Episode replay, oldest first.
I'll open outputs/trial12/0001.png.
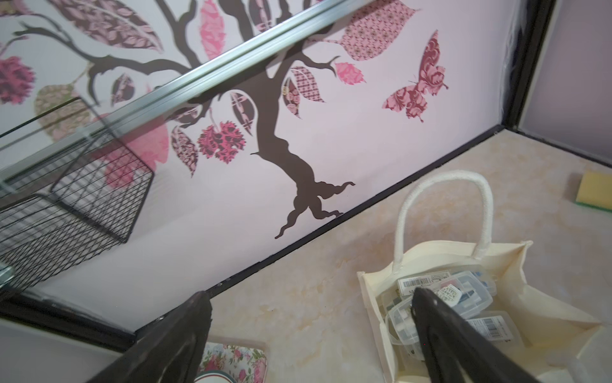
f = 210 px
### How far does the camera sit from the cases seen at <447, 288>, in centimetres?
29.7 cm

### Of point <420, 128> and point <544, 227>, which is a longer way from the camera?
Point <420, 128>

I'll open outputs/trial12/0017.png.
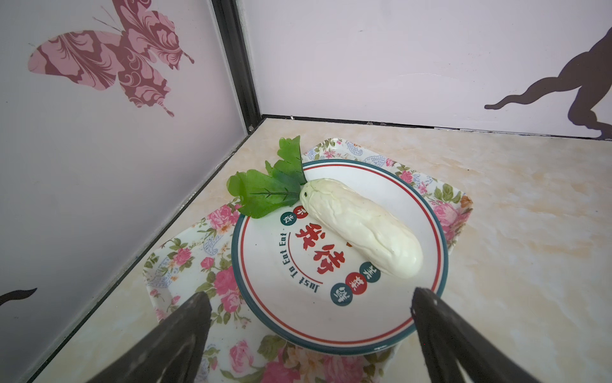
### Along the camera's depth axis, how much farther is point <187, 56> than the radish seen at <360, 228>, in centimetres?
15.5 cm

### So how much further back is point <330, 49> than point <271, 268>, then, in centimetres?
19.0 cm

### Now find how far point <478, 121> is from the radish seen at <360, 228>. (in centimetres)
36.4 cm

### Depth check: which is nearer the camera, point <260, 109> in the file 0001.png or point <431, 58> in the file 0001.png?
Point <260, 109> in the file 0001.png

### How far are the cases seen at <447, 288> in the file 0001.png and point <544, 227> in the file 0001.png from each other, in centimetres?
27.6 cm

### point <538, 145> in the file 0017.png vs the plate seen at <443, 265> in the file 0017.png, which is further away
Point <538, 145> in the file 0017.png

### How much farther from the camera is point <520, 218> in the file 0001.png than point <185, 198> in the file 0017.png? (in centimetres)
7.6 cm

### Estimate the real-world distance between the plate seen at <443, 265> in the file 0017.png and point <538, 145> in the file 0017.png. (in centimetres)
30.4 cm

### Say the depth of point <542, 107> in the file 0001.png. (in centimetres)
55.3 cm

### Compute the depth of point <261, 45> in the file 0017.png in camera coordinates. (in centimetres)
41.2 cm

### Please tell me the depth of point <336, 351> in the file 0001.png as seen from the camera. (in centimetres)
37.9 cm

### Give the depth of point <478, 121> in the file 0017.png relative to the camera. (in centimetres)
38.6 cm

